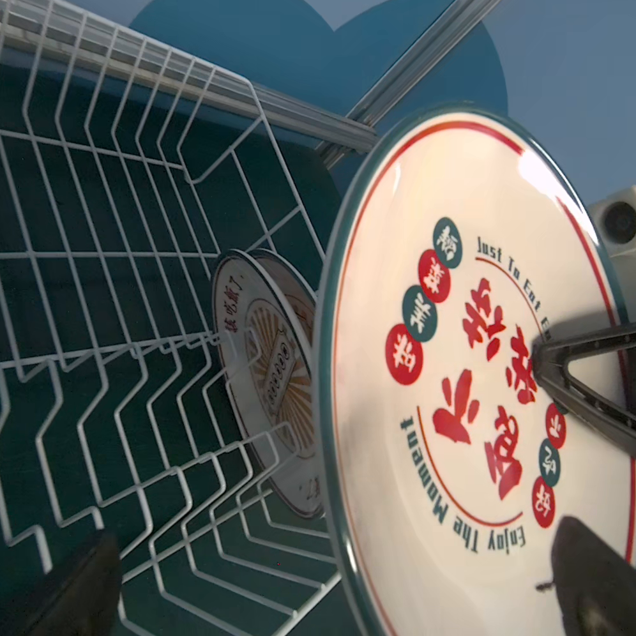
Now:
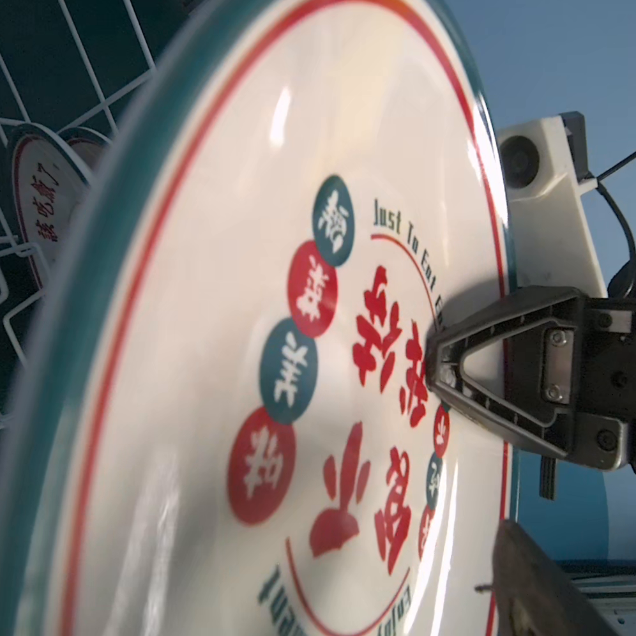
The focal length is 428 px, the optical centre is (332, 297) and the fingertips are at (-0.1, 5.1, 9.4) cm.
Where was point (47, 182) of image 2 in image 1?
[234, 289]
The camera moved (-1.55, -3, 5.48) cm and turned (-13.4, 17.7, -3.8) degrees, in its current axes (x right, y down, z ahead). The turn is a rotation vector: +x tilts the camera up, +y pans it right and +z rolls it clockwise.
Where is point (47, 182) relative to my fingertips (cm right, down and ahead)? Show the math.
In image 1: (234, 289)
Lens distortion: small
With the camera's turn undone = (234, 289) rotated by (13.4, -17.7, 3.8) degrees = (76, 165)
Disparity in x = 76 - 47 = 29 px
Pixels from centre = 76 - 332 = -256 px
Depth = (focal length * move right - pixels from centre * move ahead) / disparity = (428 * (-1.55) - (-256) * 5.48) / 29 = (-663.4 - (-1402.88)) / 29 = 739.48 / 29 = 25.5 cm
Right of the camera: about -17.0 cm
Down from the camera: about -6.4 cm
Offset = (right, down, depth) - fingertips = (-17.0, -6.4, 25.5) - (-0.1, 5.1, 9.4) = (-16.9, -11.5, 16.1) cm
Between the fingers? no
